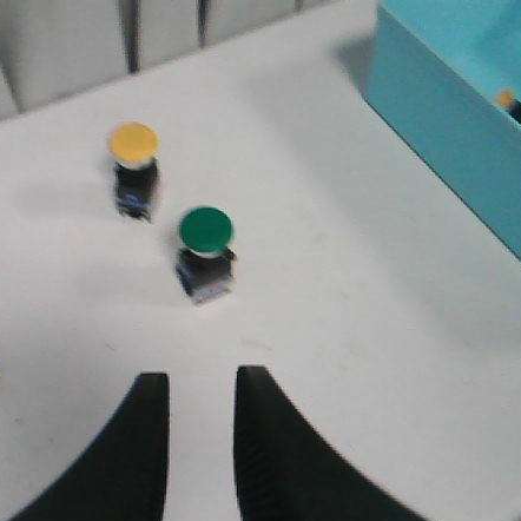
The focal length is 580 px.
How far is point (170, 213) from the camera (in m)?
0.51
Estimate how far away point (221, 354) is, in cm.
43.7
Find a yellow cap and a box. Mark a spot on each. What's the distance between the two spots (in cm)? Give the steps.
Yellow cap: at (132, 142), depth ~ 44.4 cm
Box: at (426, 94), depth ~ 49.9 cm
Difference across the image ~ 25.0 cm
Depth difference = 49.9 - 44.4 = 5.5 cm
Straight-line distance = sqrt(difference across the image**2 + depth difference**2) = sqrt(25.0**2 + 5.5**2) = 25.6 cm
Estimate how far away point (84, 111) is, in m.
0.56
